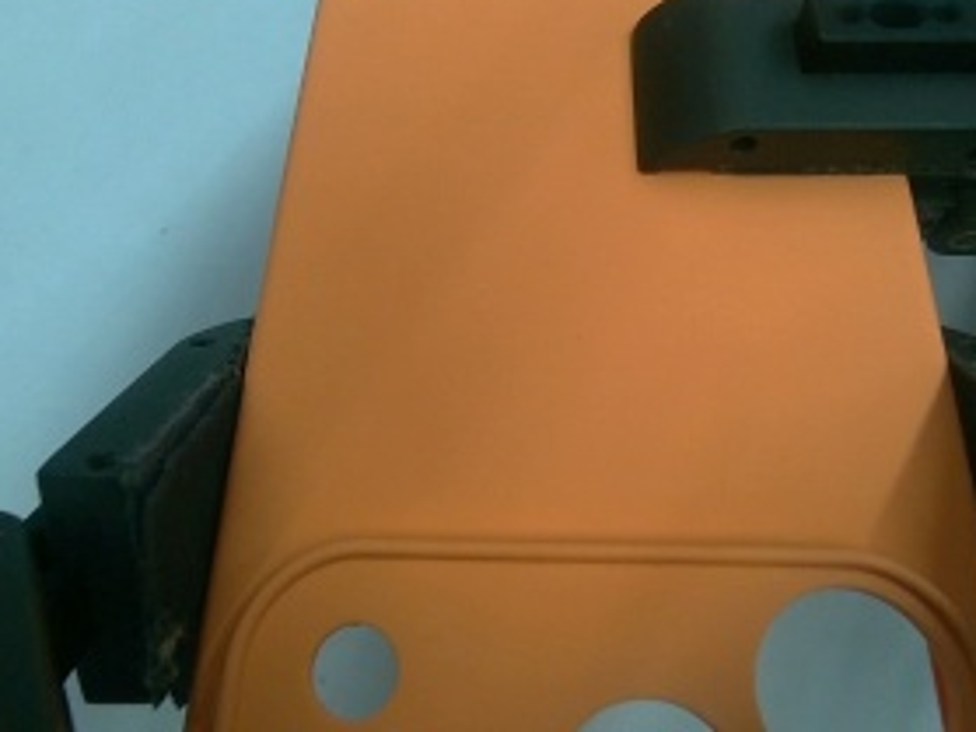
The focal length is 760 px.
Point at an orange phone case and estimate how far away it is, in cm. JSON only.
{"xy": [603, 432], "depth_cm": 6.9}
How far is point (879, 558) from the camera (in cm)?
6.6
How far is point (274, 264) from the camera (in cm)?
7.8
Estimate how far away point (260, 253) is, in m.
0.176
